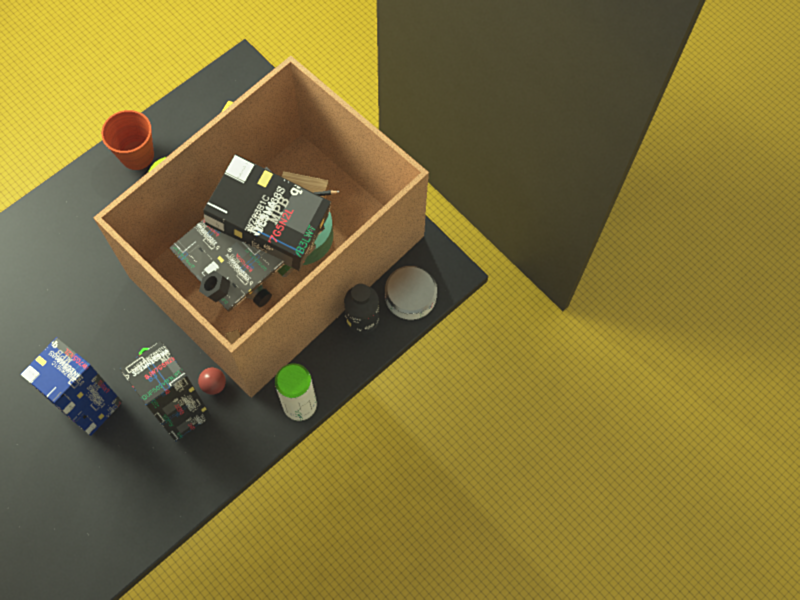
the can at pixel (296,391) vs the spot at (614,525) nearer camera - the can at pixel (296,391)
camera proximity the box at pixel (266,212) vs the spot at (579,294) - the box at pixel (266,212)
the spot at (145,255) or the spot at (594,442) farther away - the spot at (594,442)
excess range of the spot at (730,354) relative to the spot at (664,73) - 0.88 metres
